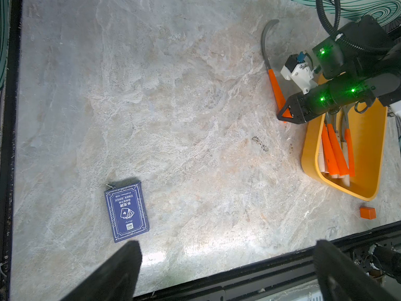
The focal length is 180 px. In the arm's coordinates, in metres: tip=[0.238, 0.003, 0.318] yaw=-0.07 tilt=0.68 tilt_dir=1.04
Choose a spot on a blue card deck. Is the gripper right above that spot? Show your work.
Blue card deck: at (126, 212)
Spot straight below the gripper: (179, 189)
Gap right in the image ≈ -0.097 m
Gap up in the image ≈ -0.032 m
Image right, in the arm's axes = (cos(yaw), sin(yaw)) = (cos(-0.07), sin(-0.07)) = (0.998, -0.070)
Image up, in the arm's axes = (-sin(yaw), cos(yaw)) = (0.070, 0.998)
Move = gap right * image right + gap up * image up = -0.097 * (0.998, -0.070) + (-0.032) * (0.070, 0.998) = (-0.099, -0.025) m
New position = tip + move = (0.238, 0.003) + (-0.099, -0.025) = (0.139, -0.022) m
Length of the move = sqrt((-0.099)^2 + (-0.025)^2) = 0.102 m
Lined up (within 0.02 m)? 0.102 >= 0.02, so no
